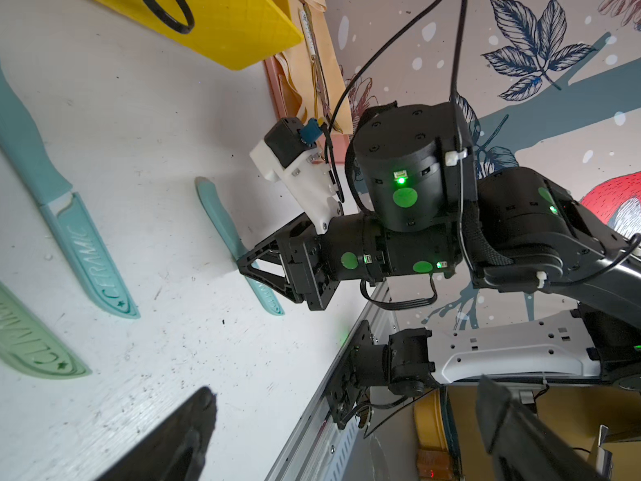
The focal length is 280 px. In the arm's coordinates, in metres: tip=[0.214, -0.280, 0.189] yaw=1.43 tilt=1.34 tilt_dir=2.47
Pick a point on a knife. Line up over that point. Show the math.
Knife: pixel (70, 237)
Going straight down, the gripper lands at: (71, 401)
Gap right in the image ≈ -0.038 m
Gap up in the image ≈ 0.082 m
Image right, in the arm's axes = (cos(yaw), sin(yaw)) = (cos(1.43), sin(1.43)) = (0.140, 0.990)
Image up, in the arm's axes = (-sin(yaw), cos(yaw)) = (-0.990, 0.140)
Move = gap right × image right + gap up × image up = -0.038 × (0.140, 0.990) + 0.082 × (-0.990, 0.140) = (-0.087, -0.026) m
Goal = tip + move = (0.214, -0.280) + (-0.087, -0.026) = (0.127, -0.306) m
Length of the move = √((-0.087)² + (-0.026)²) = 0.091 m
Already lined up (within 0.02 m)? 0.091 ≥ 0.02, so no
